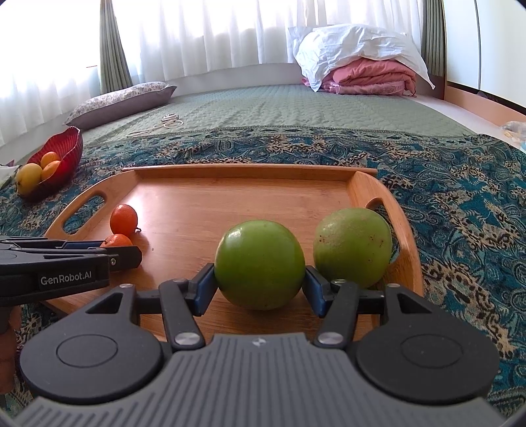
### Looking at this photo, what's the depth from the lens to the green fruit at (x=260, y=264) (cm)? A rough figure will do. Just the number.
11

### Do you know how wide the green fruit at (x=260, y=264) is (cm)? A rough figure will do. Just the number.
5

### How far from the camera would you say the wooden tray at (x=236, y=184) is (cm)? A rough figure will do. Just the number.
31

